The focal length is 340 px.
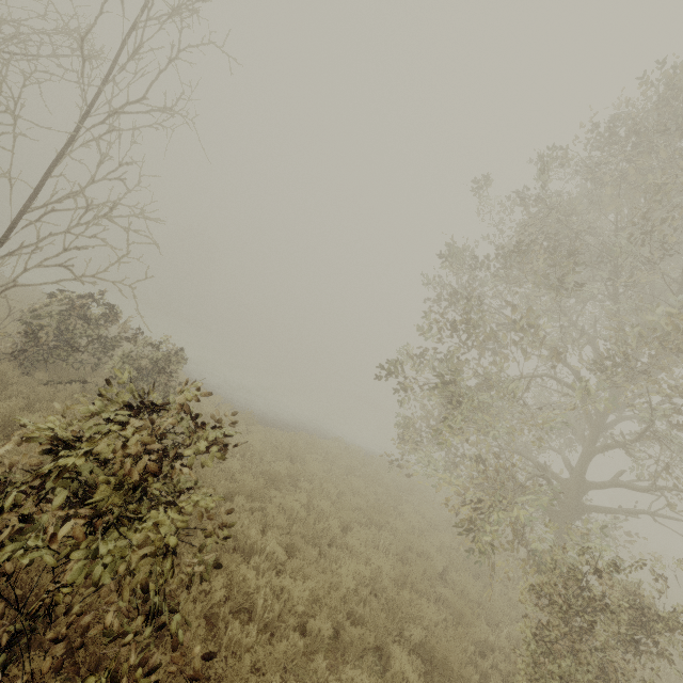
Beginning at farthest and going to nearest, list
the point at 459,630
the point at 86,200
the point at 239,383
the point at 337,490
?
the point at 239,383 > the point at 337,490 > the point at 86,200 > the point at 459,630

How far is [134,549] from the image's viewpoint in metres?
2.71

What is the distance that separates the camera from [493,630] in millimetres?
7238

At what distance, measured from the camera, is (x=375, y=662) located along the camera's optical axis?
5.24 m

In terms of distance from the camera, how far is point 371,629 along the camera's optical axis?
551 cm

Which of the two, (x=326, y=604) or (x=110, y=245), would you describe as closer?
(x=326, y=604)

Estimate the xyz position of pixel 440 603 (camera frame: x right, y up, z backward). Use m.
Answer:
(2.09, -5.55, -7.23)

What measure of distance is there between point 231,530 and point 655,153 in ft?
40.4

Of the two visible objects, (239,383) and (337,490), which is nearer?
(337,490)

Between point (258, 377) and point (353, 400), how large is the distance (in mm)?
27539

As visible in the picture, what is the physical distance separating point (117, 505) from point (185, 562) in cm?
294

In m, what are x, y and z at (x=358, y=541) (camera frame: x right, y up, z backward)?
(0.37, -4.49, -7.66)

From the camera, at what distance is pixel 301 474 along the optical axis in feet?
34.0

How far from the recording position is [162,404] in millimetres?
3539

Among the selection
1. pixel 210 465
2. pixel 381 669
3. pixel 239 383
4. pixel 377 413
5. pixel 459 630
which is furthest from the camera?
pixel 377 413

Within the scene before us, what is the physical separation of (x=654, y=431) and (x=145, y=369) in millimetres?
13173

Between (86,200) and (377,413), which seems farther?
(377,413)

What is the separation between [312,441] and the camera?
47.5 feet

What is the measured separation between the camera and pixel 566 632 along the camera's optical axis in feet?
16.3

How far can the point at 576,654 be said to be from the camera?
4.91m

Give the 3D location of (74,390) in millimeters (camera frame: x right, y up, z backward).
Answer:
(-6935, -1260, -8859)

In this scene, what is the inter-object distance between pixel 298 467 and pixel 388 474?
7247 mm
